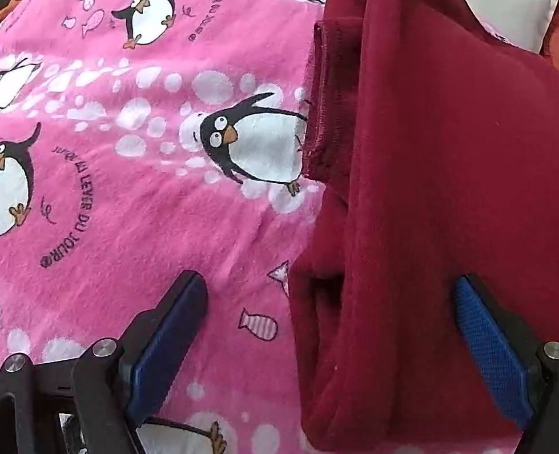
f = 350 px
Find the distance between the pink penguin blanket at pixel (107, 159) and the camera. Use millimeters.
131
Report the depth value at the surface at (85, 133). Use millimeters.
135
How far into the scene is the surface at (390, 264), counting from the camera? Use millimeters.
98
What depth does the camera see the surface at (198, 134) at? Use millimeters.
151
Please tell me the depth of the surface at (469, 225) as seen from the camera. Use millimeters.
110
